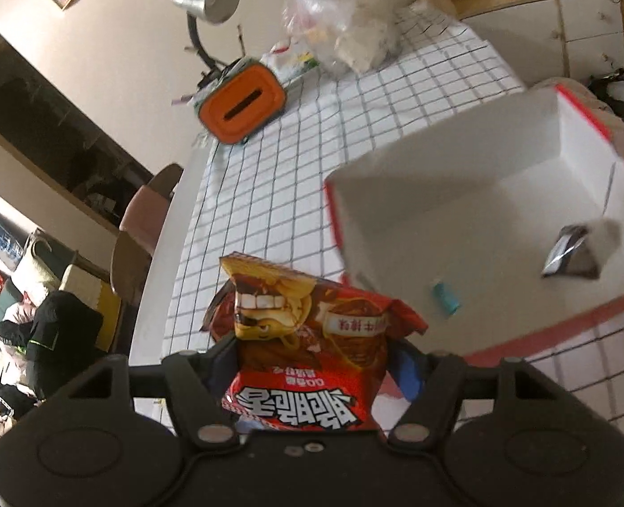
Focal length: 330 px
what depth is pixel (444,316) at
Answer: About 306 millimeters.
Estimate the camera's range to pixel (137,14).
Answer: About 768 millimeters.
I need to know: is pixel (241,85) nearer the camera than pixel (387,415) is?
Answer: No.
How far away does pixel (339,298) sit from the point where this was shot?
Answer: About 118 millimeters.
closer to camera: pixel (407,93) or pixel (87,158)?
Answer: Pixel (407,93).
